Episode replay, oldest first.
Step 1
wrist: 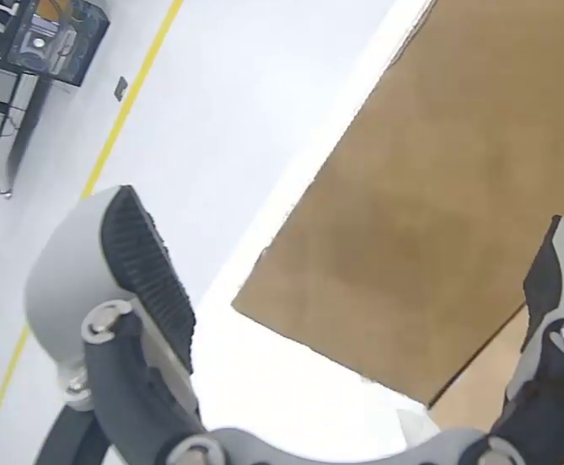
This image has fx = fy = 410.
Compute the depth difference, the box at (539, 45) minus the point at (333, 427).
-31.6 cm

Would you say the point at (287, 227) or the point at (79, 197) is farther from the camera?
the point at (79, 197)

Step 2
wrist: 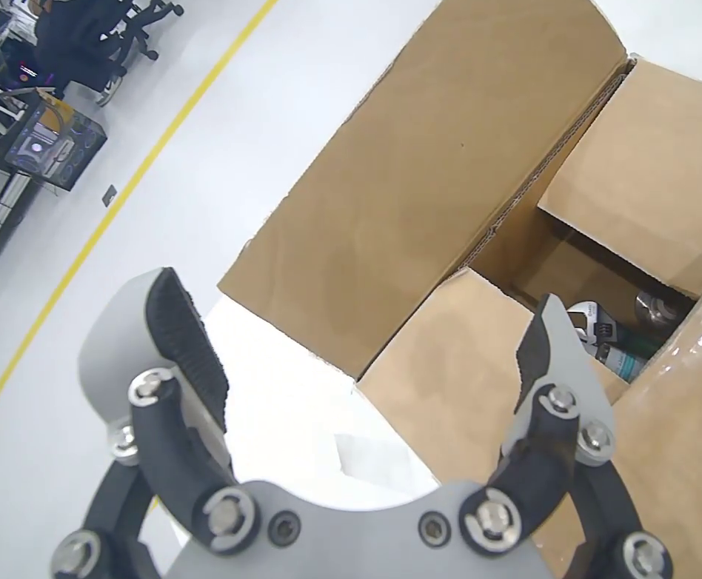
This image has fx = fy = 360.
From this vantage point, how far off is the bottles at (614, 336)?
31.0 cm

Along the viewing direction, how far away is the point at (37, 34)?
195.8 cm

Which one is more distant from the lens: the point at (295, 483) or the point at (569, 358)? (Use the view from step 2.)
the point at (295, 483)

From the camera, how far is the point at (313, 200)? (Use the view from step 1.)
17.7 cm

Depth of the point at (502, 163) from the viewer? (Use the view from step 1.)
15.9 cm

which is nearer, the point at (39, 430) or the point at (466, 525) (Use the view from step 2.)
the point at (466, 525)

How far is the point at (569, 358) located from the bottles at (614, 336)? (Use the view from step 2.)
28.4 cm

